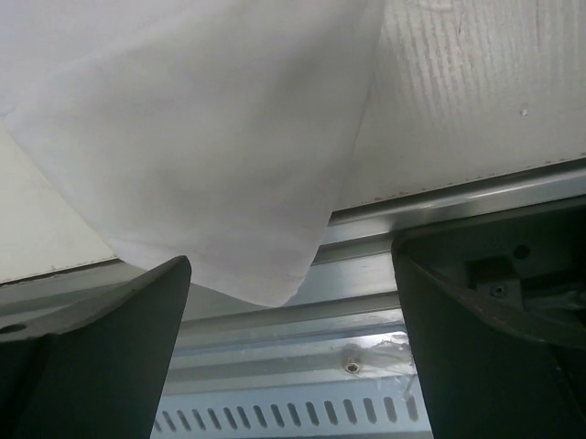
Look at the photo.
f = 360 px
Q1. Check which of point (363, 54) and the metal rail seen at (385, 320) is farther from the camera.
A1. metal rail seen at (385, 320)

Q2. I'm wondering how far the metal rail seen at (385, 320) is from point (163, 178). Report lengths in centimetres. No need to be exact.
A2. 13

Q3. need distance point (38, 69) to point (435, 62)
Report lengths in centimetres. No need to be exact.
A3. 17

Q4. How far is point (38, 69) from where the picture was taken, in centimetres? No need to be exact.
A4. 16

Q5. I need to know: is point (163, 178) nearer the camera than point (435, 62) is?
A5. no

Q6. Find the distance between point (363, 54) and point (339, 225). Report lengths in centimetres. No need to be exact.
A6. 7

Q7. distance from camera to point (339, 225), in centimetres? No need to be exact.
A7. 16

